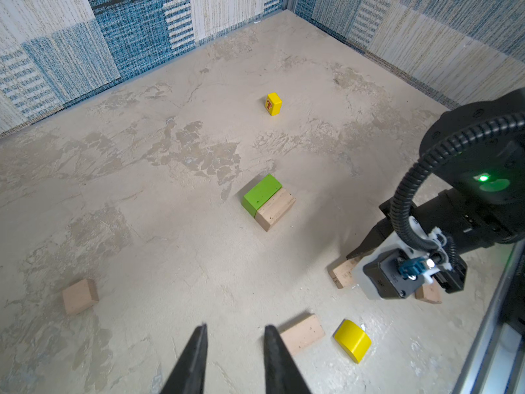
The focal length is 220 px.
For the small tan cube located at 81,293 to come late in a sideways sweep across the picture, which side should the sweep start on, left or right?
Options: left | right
right
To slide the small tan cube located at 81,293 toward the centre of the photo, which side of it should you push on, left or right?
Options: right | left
left
